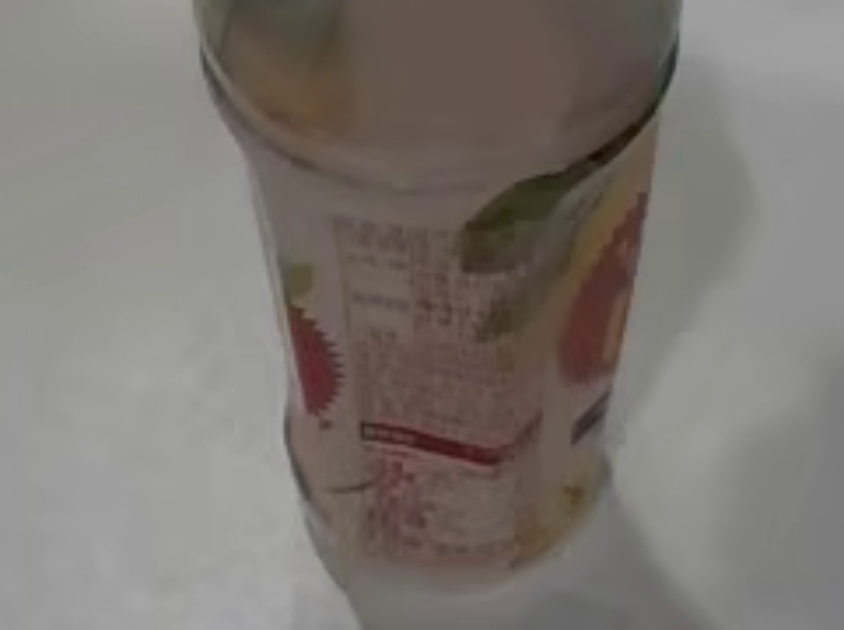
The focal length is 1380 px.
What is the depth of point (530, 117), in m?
0.175
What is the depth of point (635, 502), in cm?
30.9
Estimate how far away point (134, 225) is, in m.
0.361
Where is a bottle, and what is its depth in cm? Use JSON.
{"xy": [443, 33], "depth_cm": 16.7}
